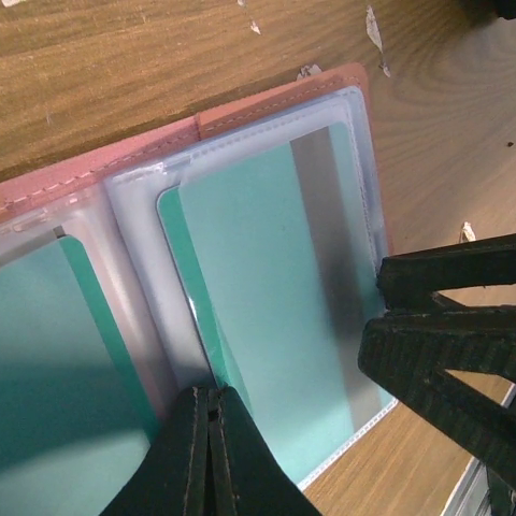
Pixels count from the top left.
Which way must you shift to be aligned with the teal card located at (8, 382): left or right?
Left.
